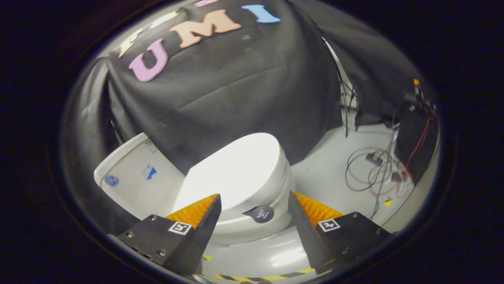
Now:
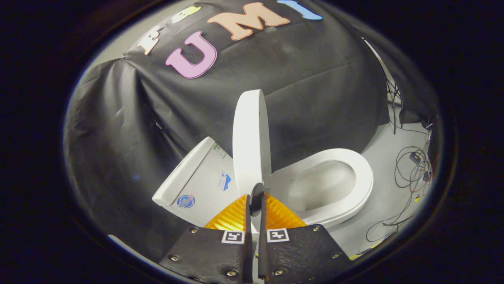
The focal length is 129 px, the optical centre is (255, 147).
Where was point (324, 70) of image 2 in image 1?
[258, 71]
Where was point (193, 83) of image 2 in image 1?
[144, 86]
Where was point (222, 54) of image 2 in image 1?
[171, 60]
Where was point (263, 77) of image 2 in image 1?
[199, 80]
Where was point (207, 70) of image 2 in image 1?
[156, 75]
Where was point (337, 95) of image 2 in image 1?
[270, 96]
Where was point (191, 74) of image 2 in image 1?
[144, 78]
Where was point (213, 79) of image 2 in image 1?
[159, 83]
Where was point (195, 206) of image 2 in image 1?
[118, 186]
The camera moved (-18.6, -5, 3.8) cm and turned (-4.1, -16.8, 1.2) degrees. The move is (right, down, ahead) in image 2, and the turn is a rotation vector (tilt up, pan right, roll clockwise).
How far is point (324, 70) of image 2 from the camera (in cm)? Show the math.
In image 1: (258, 71)
Lens distortion: too large to triangulate
Estimated depth ~ 48.5 cm
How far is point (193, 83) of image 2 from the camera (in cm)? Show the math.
In image 1: (144, 86)
Lens distortion: too large to triangulate
Estimated depth ~ 60.5 cm
